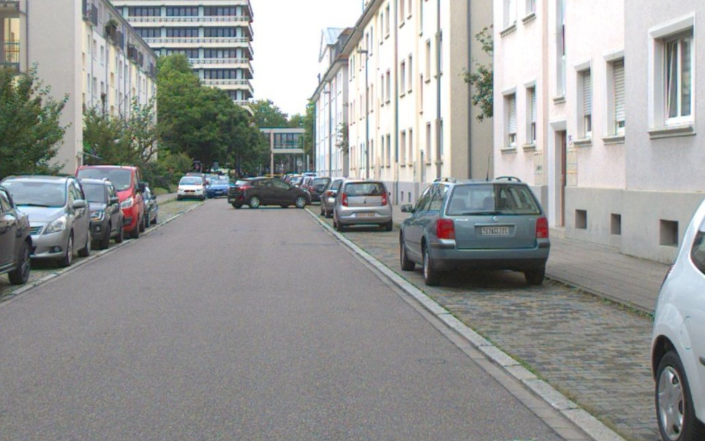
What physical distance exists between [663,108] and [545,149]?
8.55 metres

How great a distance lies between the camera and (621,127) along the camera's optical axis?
853 inches

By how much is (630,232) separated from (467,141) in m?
19.6

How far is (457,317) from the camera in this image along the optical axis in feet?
41.1

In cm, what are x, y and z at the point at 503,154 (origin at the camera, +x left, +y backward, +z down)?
(-418, -3103, -174)

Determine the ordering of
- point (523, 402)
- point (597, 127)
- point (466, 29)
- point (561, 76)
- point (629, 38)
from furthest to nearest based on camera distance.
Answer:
point (466, 29) > point (561, 76) > point (597, 127) > point (629, 38) > point (523, 402)

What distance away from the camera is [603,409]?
753cm

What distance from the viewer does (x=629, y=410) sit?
7461mm

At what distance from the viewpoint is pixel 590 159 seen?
2301 cm

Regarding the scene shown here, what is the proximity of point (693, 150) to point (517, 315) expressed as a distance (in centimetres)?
539

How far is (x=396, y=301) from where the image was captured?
1411 cm

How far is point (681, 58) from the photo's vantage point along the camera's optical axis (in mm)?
17502

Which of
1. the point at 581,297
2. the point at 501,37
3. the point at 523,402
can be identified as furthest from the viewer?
the point at 501,37

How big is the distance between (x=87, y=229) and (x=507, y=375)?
15505 millimetres

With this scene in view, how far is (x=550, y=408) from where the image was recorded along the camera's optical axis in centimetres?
764

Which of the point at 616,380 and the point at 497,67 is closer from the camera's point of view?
the point at 616,380

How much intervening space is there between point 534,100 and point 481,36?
1174 cm

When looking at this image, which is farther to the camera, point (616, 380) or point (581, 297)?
point (581, 297)

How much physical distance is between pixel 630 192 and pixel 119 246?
13.2 m

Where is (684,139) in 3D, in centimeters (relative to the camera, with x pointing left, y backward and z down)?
(-496, -1689, -117)

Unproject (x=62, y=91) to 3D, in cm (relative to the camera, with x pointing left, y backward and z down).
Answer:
(1365, -5170, -579)

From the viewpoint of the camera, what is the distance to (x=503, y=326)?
1161 cm

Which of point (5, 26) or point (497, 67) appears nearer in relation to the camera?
point (497, 67)
